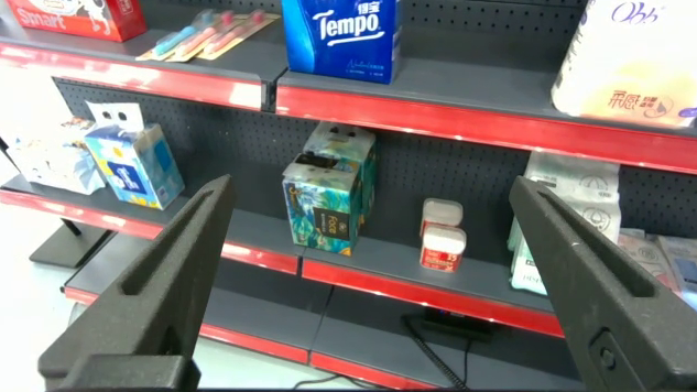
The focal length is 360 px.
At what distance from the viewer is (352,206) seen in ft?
2.258

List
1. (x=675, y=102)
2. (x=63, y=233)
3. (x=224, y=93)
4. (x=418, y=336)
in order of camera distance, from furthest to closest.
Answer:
(x=63, y=233) > (x=418, y=336) > (x=224, y=93) > (x=675, y=102)

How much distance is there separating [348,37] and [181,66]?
25.3cm

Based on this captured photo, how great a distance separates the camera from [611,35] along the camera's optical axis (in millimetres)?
379

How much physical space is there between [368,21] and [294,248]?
474mm

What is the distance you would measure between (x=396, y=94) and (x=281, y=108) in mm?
162

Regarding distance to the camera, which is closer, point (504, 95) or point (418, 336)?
point (504, 95)

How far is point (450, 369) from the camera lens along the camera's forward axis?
0.920 m

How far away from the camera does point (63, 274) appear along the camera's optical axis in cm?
122.9

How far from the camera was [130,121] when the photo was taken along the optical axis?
2.492 ft

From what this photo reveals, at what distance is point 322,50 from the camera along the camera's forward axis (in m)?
0.501

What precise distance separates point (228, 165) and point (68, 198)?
0.381 meters

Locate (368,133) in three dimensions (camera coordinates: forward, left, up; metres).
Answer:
(0.771, -0.044, 0.132)

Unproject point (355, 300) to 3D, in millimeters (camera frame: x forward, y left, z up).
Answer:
(1059, -22, -307)

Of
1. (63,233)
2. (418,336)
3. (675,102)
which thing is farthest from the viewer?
(63,233)

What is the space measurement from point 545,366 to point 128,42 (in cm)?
118.8

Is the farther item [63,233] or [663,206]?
[63,233]

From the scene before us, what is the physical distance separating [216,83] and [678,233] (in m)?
0.994

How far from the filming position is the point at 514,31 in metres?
0.632

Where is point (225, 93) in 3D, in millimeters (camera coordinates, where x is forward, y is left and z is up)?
(525, 177, 149)

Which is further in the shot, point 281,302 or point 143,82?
point 281,302

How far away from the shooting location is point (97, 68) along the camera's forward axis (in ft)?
1.868

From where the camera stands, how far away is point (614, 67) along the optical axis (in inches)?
15.56
